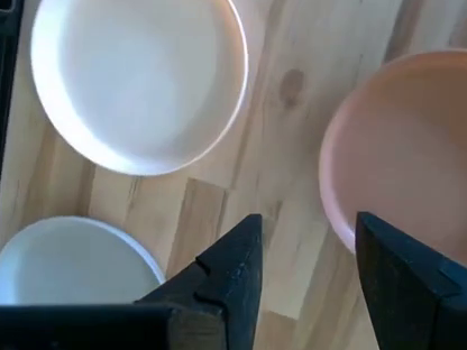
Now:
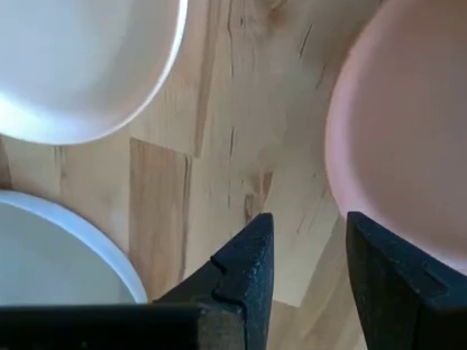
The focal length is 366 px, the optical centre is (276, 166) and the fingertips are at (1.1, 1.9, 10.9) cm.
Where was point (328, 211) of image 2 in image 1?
[319, 231]
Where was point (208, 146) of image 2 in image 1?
[241, 183]
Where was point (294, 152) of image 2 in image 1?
[297, 187]
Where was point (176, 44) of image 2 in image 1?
[237, 109]
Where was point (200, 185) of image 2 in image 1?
[231, 213]
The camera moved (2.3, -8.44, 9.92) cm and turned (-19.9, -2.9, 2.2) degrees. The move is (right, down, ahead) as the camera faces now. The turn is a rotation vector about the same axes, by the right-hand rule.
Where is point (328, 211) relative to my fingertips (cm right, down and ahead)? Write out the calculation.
Same point in image 1: (319, 231)
Lens distortion: small
Without the rotation = (319, 231) rotated by (19.9, 2.9, -2.2) degrees = (338, 101)
Parallax in y = 101 - 211 = -110 px
Pixels from centre = 101 - 166 = -65 px
Depth = (focal length × move down - pixels from centre × move ahead) / parallax = (366 × (-8.44) - (-65) × 9.92) / (-110) = (-3089.04 - (-644.8)) / (-110) = -2444.24 / (-110) = 22.2 cm
Right of the camera = (x - centre x) × depth / focal length = (328 - 276) × 22.2 / 366 = 3.2 cm
Down from the camera = (y - centre y) × depth / focal length = (211 - 166) × 22.2 / 366 = 2.7 cm
From the fingertips = (right, down, depth) - fingertips = (3.2, 2.7, 22.2) - (1.1, 1.9, 10.9) = (2.1, 0.8, 11.3) cm
Is that point where the fingertips would close? no
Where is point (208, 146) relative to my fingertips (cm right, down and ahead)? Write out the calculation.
Same point in image 1: (241, 183)
Lens distortion: small
Without the rotation = (241, 183) rotated by (19.9, 2.9, -2.2) degrees = (257, 54)
Parallax in y = 54 - 146 = -92 px
Pixels from centre = 54 - 166 = -112 px
Depth = (focal length × move down - pixels from centre × move ahead) / parallax = (366 × (-8.44) - (-112) × 9.92) / (-92) = (-3089.04 - (-1111.04)) / (-92) = -1978 / (-92) = 21.5 cm
Right of the camera = (x - centre x) × depth / focal length = (208 - 276) × 21.5 / 366 = -4.0 cm
Down from the camera = (y - centre y) × depth / focal length = (146 - 166) × 21.5 / 366 = -1.2 cm
From the fingertips = (right, down, depth) - fingertips = (-4.0, -1.2, 21.5) - (1.1, 1.9, 10.9) = (-5.1, -3.1, 10.6) cm
Is that point where the fingertips would close? no
